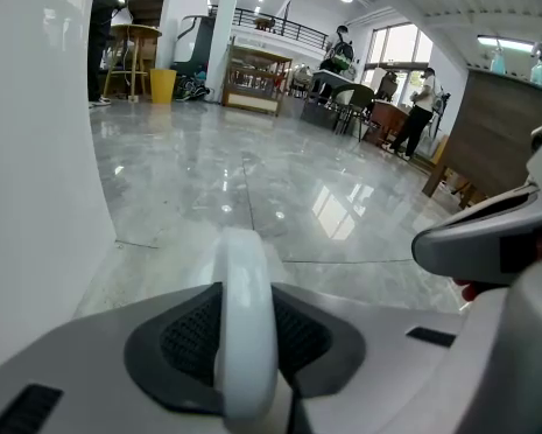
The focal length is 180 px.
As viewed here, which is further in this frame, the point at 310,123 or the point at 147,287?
the point at 310,123

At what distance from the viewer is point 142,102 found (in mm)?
1031

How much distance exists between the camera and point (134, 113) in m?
0.645

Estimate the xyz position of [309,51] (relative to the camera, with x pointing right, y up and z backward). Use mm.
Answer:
(1840, 6419, -5344)

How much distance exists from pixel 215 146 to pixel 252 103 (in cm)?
159.2

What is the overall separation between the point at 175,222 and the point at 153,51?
3030 mm

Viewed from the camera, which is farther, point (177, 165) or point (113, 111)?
point (113, 111)

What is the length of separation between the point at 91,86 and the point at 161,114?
0.653 m

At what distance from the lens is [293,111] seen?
8.129 feet

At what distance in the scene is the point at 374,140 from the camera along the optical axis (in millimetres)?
2758

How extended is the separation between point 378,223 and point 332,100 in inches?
90.23

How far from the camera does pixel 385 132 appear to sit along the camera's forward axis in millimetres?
2689

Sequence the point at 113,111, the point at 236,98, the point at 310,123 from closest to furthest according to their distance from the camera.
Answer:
the point at 113,111 < the point at 236,98 < the point at 310,123

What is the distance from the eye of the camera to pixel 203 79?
1795mm

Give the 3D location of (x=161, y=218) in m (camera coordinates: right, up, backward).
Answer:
(-0.144, -0.005, -0.205)

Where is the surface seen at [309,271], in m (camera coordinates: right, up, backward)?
(0.048, -0.067, -0.218)

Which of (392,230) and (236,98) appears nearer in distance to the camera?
(392,230)

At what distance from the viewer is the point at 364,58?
5069 mm

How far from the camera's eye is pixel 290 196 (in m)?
0.356

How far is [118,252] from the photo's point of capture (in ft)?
0.477

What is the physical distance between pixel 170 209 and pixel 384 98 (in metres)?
3.945

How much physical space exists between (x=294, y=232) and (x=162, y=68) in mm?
3099

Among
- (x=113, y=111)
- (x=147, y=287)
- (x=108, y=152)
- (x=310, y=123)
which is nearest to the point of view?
(x=147, y=287)
